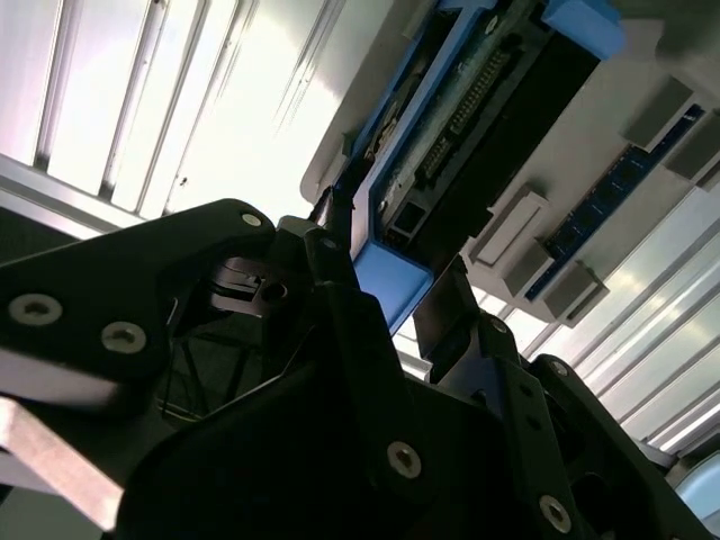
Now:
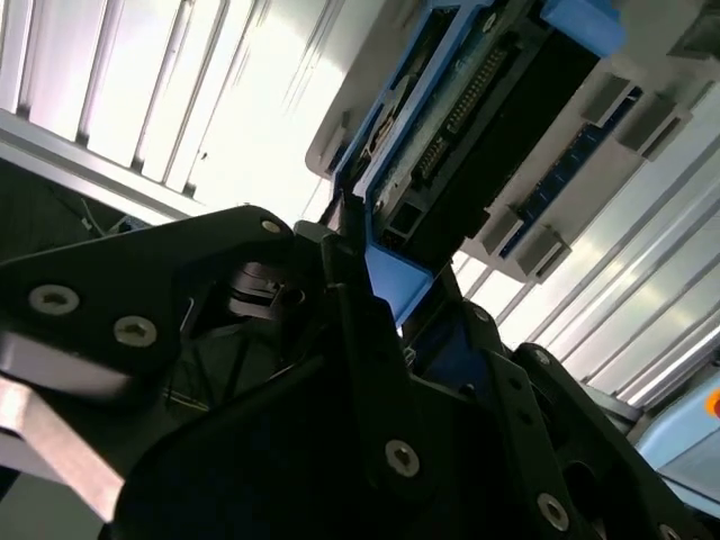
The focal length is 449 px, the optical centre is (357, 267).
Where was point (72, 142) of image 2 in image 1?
[30, 166]
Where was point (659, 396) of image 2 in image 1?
[696, 442]
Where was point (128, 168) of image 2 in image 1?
[96, 196]
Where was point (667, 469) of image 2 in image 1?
[707, 522]
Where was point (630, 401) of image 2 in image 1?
[663, 447]
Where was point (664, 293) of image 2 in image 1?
[710, 330]
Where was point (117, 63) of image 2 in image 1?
[78, 76]
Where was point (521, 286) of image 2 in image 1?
[546, 325]
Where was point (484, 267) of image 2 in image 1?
[505, 304]
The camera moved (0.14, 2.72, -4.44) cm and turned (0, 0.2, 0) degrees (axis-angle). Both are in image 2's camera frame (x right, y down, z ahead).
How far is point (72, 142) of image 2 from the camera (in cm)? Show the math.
Same point in image 1: (30, 166)
Lens distortion: small
With the camera's turn undone = (30, 166) rotated by (0, -0.2, 0) degrees = (28, 166)
Shift in x = 28 - 72 = -44 px
Pixels from centre = 28 - 357 = -329 px
Depth = (focal length * move right - pixels from centre * move ahead) / shift = (449 * 0.14 - (-329) * (-4.44)) / (-44) = (62.86 - 1460.76) / (-44) = -1397.9 / (-44) = 31.8 cm
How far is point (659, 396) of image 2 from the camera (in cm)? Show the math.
Same point in image 1: (696, 442)
Lens distortion: small
With the camera's turn undone = (696, 442) rotated by (0, -0.2, 0) degrees = (694, 442)
Shift in y = 442 - 396 = 46 px
Pixels from centre = 442 - 267 = 175 px
Depth = (focal length * move down - pixels from centre * move ahead) / shift = (449 * 2.72 - 175 * (-4.44)) / 46 = (1221.28 - (-777)) / 46 = 1998.28 / 46 = 43.4 cm
